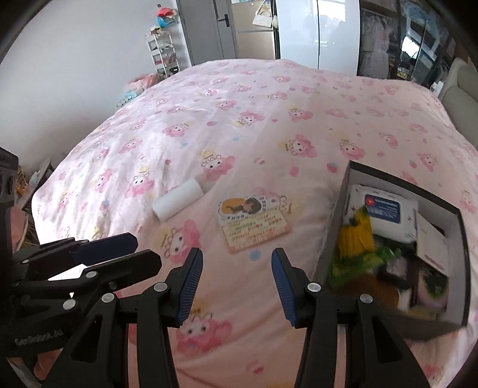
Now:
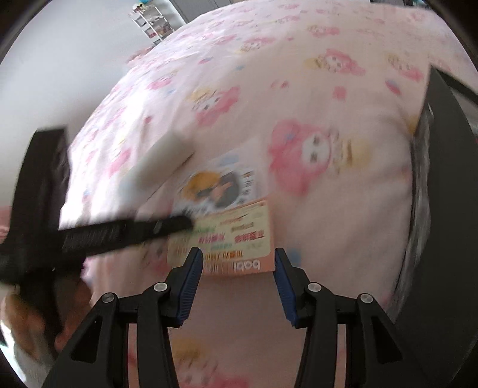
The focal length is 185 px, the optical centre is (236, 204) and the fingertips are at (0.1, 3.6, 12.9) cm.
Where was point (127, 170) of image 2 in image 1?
[152, 196]
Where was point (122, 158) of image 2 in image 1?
[146, 186]
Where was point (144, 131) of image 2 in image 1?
[164, 170]
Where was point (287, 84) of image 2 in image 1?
[264, 162]
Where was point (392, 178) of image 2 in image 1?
[312, 222]
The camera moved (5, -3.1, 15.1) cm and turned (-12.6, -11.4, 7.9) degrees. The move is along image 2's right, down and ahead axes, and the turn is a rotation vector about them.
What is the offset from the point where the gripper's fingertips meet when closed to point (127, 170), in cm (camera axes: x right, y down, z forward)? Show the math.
Same point in image 1: (152, 196)
Lens distortion: too large to triangulate
Depth by eye ≈ 24.2 cm
Right of the camera ≈ -16.7 cm
Down from the camera ≈ -5.2 cm
From the fingertips = (right, down, depth) - fingertips = (-16.7, -5.2, 24.2) - (0.1, 3.6, 12.9) = (-16.8, -8.8, 11.3) cm
Would closing now pinch that exact spot? no
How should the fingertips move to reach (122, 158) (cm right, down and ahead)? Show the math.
Same point in image 1: (146, 186)
Lens distortion: too large to triangulate
Depth by eye ≈ 25.8 cm
Right of the camera ≈ -18.9 cm
Down from the camera ≈ -7.5 cm
From the fingertips = (right, down, depth) - fingertips = (-18.9, -7.5, 25.8) - (0.1, 3.6, 12.9) = (-19.0, -11.1, 12.9) cm
Would closing now pinch that exact spot? no
